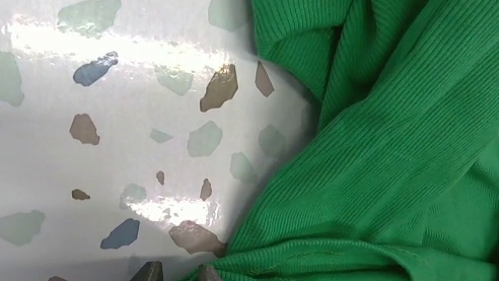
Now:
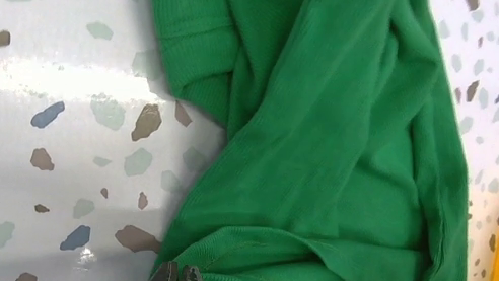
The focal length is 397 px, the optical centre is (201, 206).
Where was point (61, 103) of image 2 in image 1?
[114, 54]
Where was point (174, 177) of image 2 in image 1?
[247, 161]
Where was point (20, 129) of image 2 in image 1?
[58, 86]
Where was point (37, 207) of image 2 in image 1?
[74, 192]
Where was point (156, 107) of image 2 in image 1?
[233, 68]
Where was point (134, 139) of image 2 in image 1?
[202, 109]
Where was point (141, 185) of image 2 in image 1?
[206, 169]
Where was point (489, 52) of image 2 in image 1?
out of view
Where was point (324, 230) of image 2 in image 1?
[412, 236]
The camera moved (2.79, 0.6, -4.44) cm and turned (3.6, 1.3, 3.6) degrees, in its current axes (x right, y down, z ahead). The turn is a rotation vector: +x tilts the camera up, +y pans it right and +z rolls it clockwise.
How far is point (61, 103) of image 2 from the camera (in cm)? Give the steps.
In image 1: (114, 54)
Lens distortion: small
With the camera's turn undone = (114, 54) rotated by (-3.6, -1.3, -3.6) degrees = (98, 87)
Parallax in x = 98 − 61 = 37 px
Pixels from centre = 98 − 201 = -103 px
Depth = (focal length × move right − pixels from centre × move ahead) ÷ parallax = (397 × 2.79 − (-103) × (-4.44)) ÷ 37 = (1107.63 − 457.32) ÷ 37 = 650.31 ÷ 37 = 17.6 cm
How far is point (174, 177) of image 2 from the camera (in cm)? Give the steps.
In image 1: (247, 161)
Lens distortion: small
With the camera's turn undone = (247, 161) rotated by (-3.6, -1.3, -3.6) degrees = (236, 184)
Parallax in x = 236 − 174 = 62 px
Pixels from centre = 236 − 201 = 35 px
Depth = (focal length × move right − pixels from centre × move ahead) ÷ parallax = (397 × 2.79 − 35 × (-4.44)) ÷ 62 = (1107.63 − (-155.4)) ÷ 62 = 1263.03 ÷ 62 = 20.4 cm
